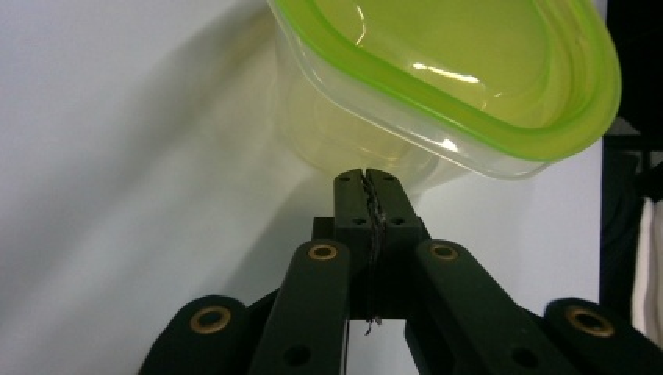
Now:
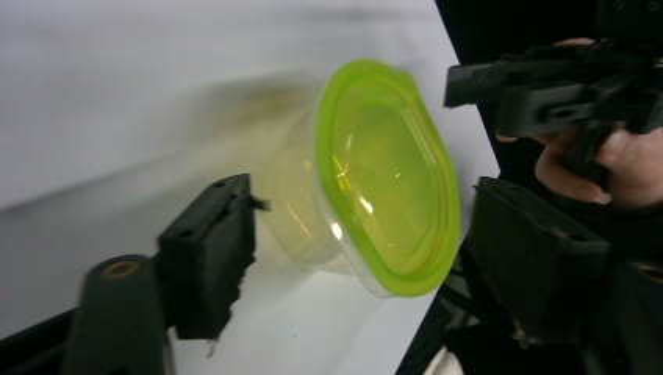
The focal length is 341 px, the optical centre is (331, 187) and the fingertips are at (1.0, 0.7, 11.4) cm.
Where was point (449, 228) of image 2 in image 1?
[582, 25]
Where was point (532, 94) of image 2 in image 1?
out of view
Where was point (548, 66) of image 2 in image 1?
out of view
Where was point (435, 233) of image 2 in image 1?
[562, 44]
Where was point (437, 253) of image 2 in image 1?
[583, 70]
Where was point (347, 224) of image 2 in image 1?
[414, 102]
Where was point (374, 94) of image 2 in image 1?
out of view
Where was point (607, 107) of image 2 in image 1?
out of view
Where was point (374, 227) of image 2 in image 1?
[456, 83]
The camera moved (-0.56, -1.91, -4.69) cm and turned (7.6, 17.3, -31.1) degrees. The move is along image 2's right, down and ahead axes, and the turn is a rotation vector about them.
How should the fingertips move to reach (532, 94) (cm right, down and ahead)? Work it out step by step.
Match in image 1: out of view, so can't triangulate
Depth ≈ 16.1 cm
Right of the camera ≈ 9.6 cm
Down from the camera ≈ -4.5 cm
Offset = (right, down, depth) - fingertips = (9.6, -4.5, 16.1) - (1.0, 0.7, 11.4) = (8.6, -5.2, 4.7) cm
Between the fingers? no
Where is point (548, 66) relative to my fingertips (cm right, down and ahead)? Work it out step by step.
Match in image 1: out of view, so can't triangulate
Depth ≈ 21.4 cm
Right of the camera ≈ 13.8 cm
Down from the camera ≈ -7.7 cm
Offset = (right, down, depth) - fingertips = (13.8, -7.7, 21.4) - (1.0, 0.7, 11.4) = (12.8, -8.4, 10.0) cm
Between the fingers? no
